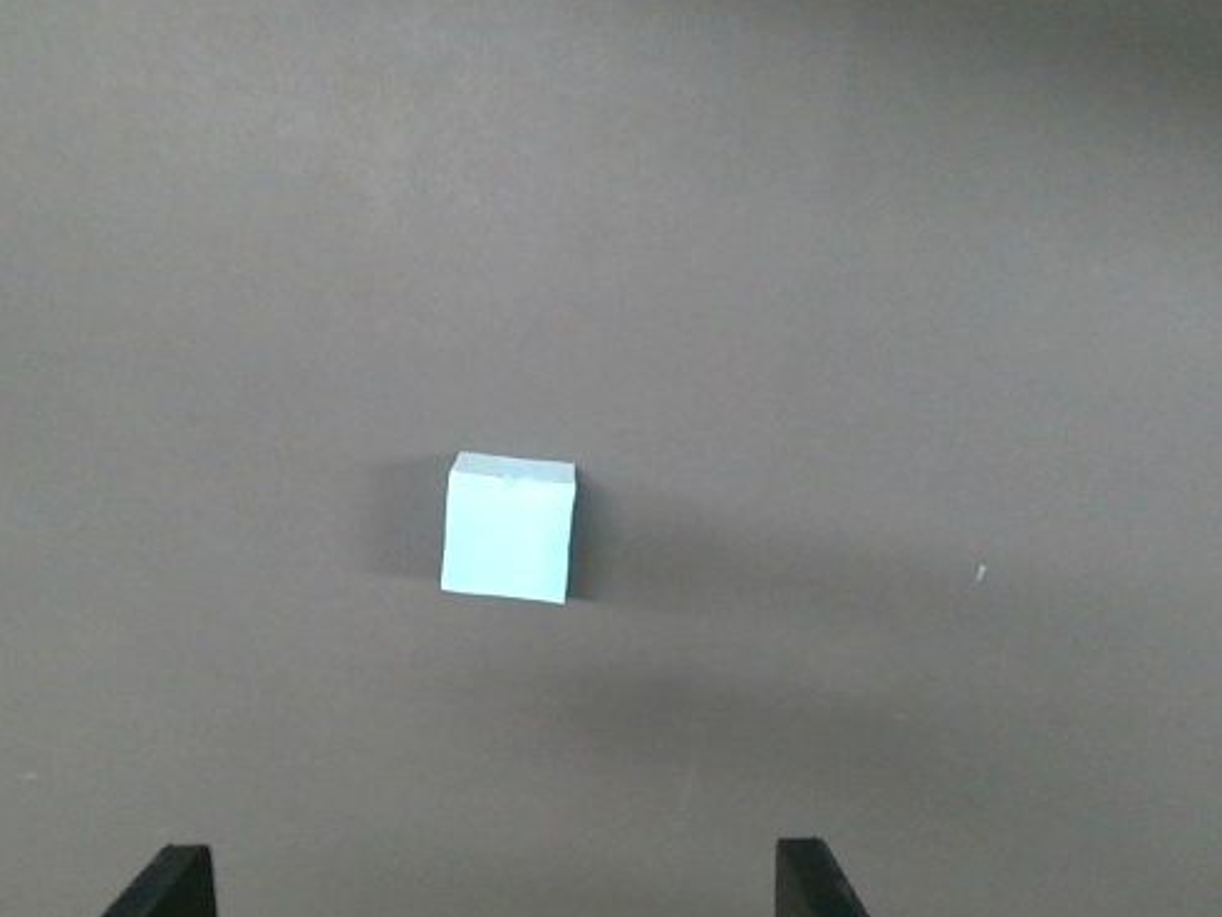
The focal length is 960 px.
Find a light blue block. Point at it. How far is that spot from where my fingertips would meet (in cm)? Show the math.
Where the fingertips would meet: pixel (500, 904), depth ≈ 16.4 cm
Light blue block: pixel (511, 506), depth ≈ 44.5 cm
Ahead = object depth − fingertip depth = 44.5 − 16.4 = 28.1 cm
Right of the fingertips ≈ -1.2 cm
Down from the fingertips ≈ -7.8 cm
Total distance = √(ahead² + right² + down²) = √(28.1² + (-1.2)² + (-7.8)²) = 29.2 cm
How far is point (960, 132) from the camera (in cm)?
46.1
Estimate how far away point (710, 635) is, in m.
0.526
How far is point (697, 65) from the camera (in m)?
0.455
